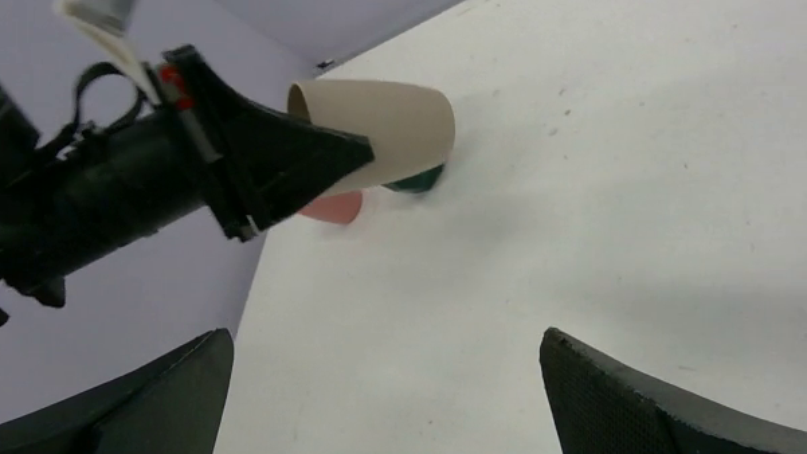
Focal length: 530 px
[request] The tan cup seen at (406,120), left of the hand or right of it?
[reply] Should be right.
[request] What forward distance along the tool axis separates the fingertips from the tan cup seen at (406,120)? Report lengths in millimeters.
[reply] About 208 mm.
